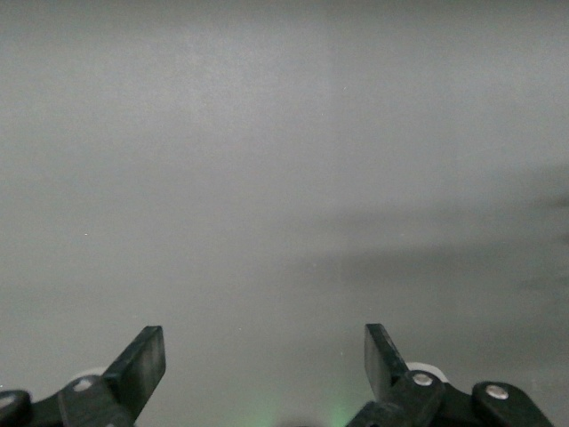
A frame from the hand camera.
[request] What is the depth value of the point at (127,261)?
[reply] Approximately 60.4 centimeters.
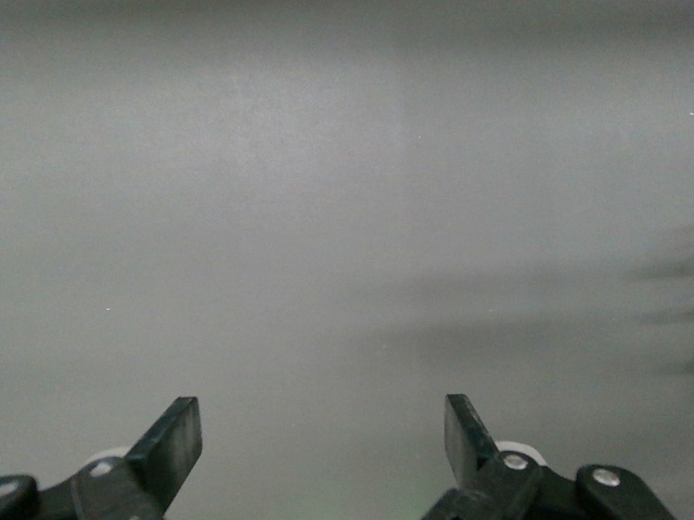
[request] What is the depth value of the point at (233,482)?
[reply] Approximately 64.8 centimeters.
